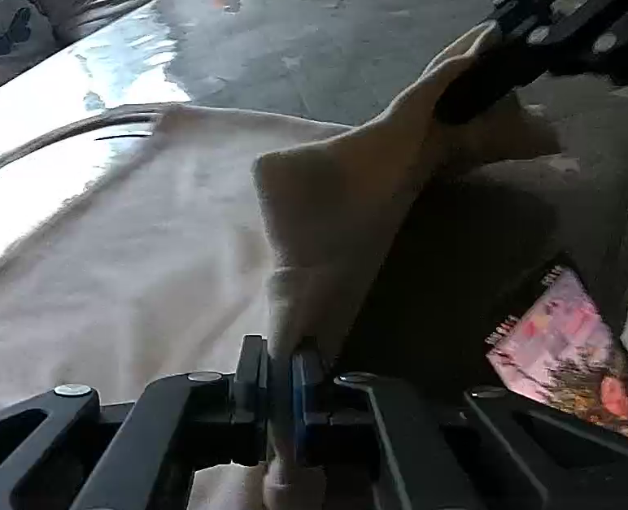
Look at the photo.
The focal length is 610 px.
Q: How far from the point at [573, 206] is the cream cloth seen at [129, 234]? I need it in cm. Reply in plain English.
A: The straight-line distance between the cream cloth seen at [129, 234] and the point at [573, 206] is 25.2 centimeters.
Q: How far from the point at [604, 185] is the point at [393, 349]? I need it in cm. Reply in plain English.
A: The straight-line distance between the point at [393, 349] and the point at [604, 185] is 15.6 centimeters.
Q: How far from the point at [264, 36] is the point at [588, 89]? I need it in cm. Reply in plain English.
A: The straight-line distance between the point at [588, 89] and the point at [264, 36] is 33.0 centimeters.
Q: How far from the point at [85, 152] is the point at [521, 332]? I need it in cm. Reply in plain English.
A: The straight-line distance between the point at [521, 332] and the point at [85, 152] is 36.9 centimeters.
